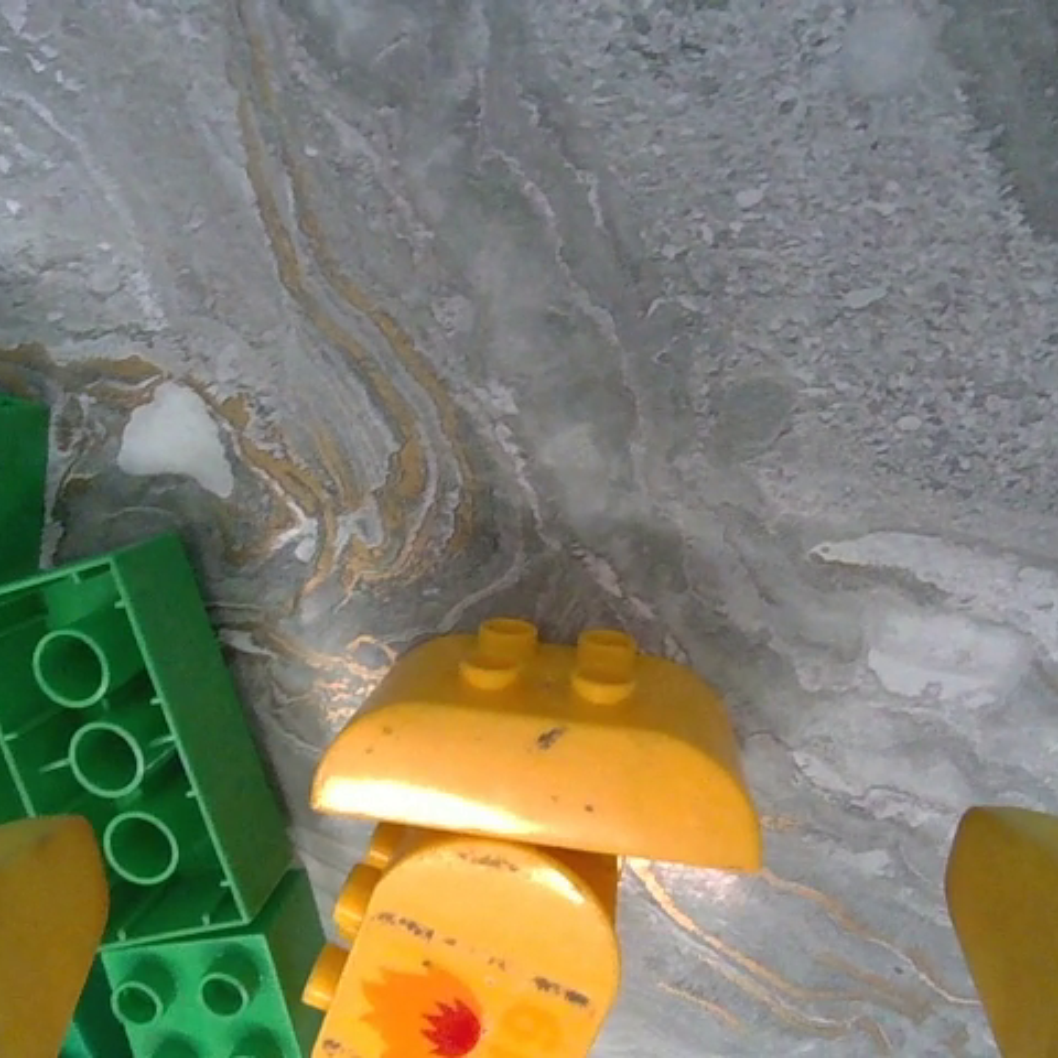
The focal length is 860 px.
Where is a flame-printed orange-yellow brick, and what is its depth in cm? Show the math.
Pixel: (468, 981)
Edge pixels: (353, 945), (616, 945)
Size in pixels = 616 - 353 = 263 px
Real size: about 3.9 cm
Depth = focal length * real size / size in pixels = 860 * 3.9 / 263 = 12.8 cm
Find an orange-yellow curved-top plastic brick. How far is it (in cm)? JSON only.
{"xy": [538, 761], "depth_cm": 11.5}
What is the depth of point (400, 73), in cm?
13.2
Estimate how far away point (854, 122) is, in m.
0.12
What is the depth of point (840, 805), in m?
0.14
